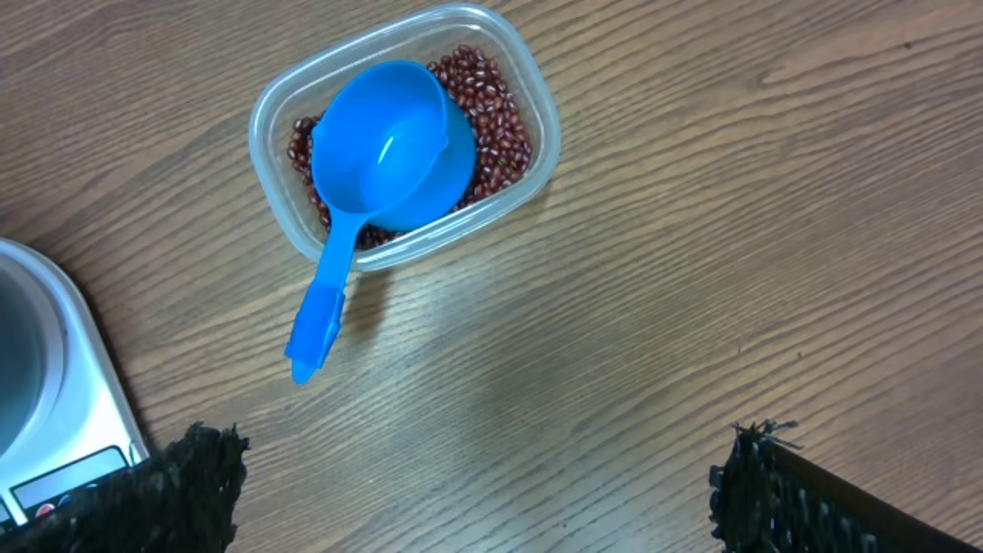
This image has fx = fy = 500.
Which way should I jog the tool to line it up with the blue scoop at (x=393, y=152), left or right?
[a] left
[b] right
a

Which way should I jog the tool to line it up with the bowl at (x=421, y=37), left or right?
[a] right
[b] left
b

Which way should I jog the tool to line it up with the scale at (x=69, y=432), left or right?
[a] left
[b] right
a

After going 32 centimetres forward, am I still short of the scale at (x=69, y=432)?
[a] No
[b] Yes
a

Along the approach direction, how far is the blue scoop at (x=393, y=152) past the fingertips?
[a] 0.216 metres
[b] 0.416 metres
a

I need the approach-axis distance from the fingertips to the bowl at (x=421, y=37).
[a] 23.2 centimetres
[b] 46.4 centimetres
a

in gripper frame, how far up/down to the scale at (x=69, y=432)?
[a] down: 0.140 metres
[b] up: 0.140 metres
a

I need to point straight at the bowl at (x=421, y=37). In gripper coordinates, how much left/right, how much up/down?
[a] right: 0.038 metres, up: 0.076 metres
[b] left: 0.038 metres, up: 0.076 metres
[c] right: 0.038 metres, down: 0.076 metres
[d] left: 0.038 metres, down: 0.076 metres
b

